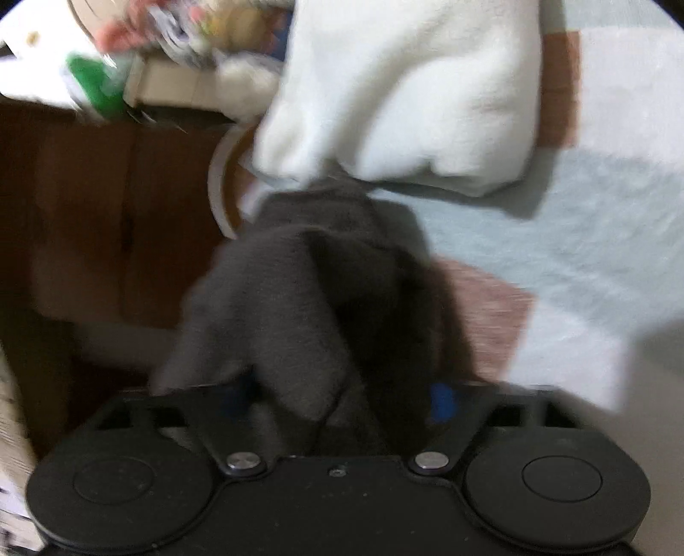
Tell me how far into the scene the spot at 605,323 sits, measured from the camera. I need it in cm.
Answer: 9.7cm
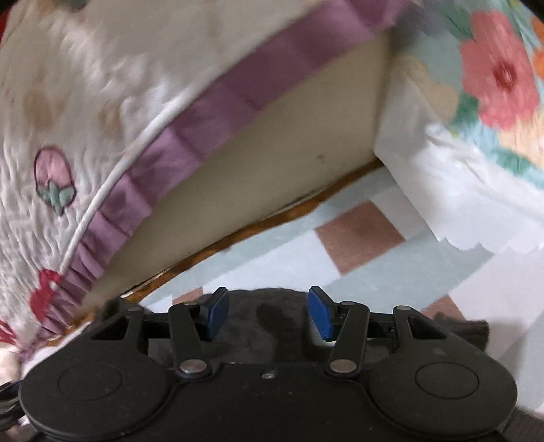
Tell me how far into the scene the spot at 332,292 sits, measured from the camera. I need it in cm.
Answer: 20.1cm
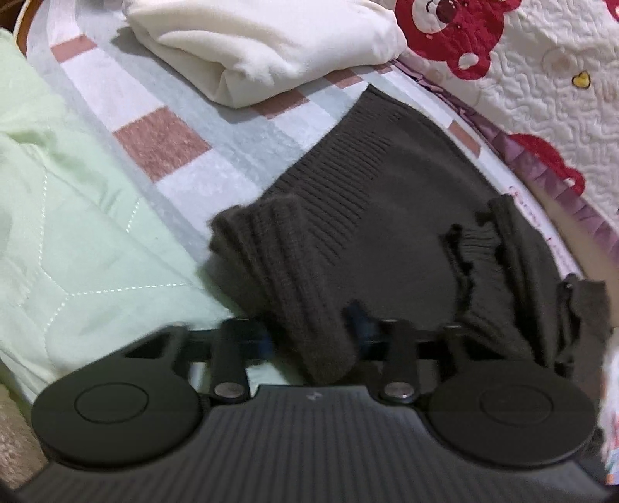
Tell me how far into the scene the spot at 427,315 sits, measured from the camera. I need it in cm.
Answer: 19.8cm
